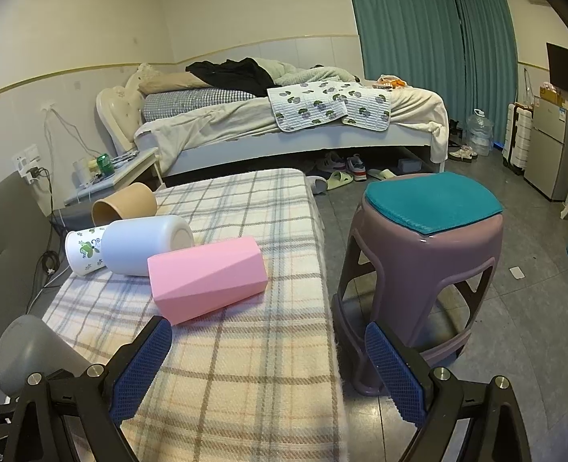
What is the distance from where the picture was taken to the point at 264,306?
8.43 inches

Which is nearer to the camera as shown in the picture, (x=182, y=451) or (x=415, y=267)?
(x=182, y=451)

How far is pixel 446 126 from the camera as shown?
1.193 metres

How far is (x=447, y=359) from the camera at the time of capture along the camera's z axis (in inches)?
21.56

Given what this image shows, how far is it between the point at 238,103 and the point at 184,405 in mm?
1448

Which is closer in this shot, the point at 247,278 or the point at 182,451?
the point at 182,451

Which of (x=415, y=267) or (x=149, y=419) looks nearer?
(x=149, y=419)

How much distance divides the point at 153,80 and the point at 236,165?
98.2 cm

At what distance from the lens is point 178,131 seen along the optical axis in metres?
1.289

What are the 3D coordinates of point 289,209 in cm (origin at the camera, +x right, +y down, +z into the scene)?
(0.8, -3.1, 35.0)

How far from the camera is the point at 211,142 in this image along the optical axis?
1.314 meters

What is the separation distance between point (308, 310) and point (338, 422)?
10.0 centimetres

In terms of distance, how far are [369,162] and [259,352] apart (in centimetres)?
167.3

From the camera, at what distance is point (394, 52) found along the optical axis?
2.140m

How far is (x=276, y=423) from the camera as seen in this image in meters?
0.127

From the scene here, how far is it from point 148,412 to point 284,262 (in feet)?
0.644

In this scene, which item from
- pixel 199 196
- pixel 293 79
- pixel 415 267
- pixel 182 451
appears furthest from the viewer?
pixel 293 79

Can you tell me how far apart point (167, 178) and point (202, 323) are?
1.477 m

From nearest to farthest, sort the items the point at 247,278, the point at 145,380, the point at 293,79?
the point at 145,380, the point at 247,278, the point at 293,79

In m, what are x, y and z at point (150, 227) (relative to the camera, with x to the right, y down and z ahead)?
(-0.139, -0.005, 0.234)

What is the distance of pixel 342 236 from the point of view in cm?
111.4

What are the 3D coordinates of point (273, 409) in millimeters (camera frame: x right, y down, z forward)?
(-6, 120, 137)

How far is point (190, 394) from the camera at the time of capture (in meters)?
0.148
